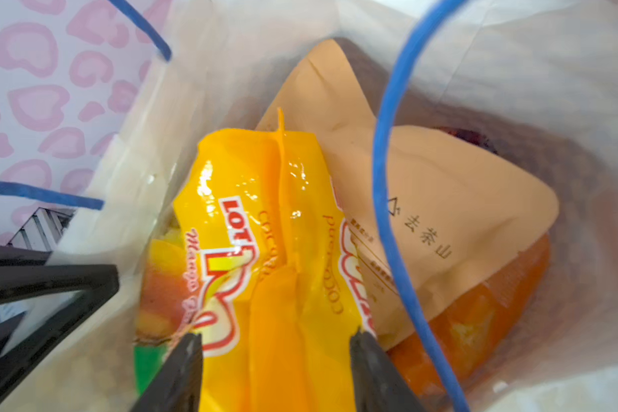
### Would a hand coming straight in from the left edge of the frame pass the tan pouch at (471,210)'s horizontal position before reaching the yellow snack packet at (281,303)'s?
No.

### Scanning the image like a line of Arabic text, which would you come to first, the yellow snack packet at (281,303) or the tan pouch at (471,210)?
The tan pouch.

